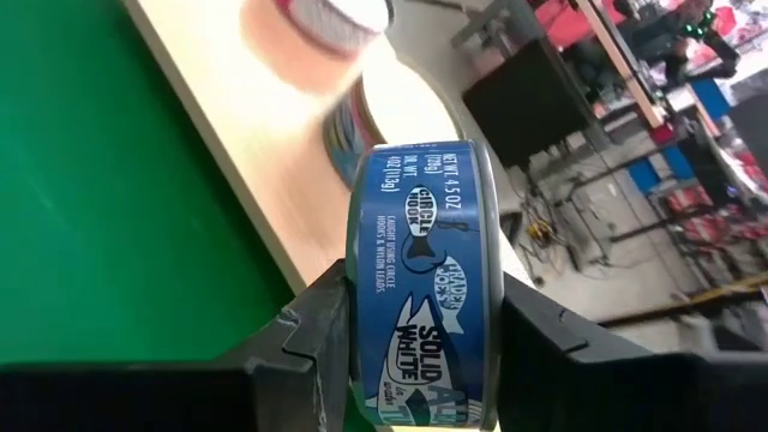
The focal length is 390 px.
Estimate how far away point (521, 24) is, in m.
2.357
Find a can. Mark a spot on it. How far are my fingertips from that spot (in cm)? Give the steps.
Where the fingertips would meet: pixel (420, 279), depth ≈ 10.9 cm
Can: pixel (423, 235), depth ≈ 8.9 cm
Ahead = object depth − fingertip depth = 8.9 − 10.9 = -2.0 cm
Right of the fingertips ≈ -0.1 cm
Down from the fingertips ≈ -1.3 cm
Total distance = √(ahead² + right² + down²) = √((-2.0)² + (-0.1)² + (-1.3)²) = 2.4 cm
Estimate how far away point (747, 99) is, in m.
2.142
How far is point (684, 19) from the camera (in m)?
2.373
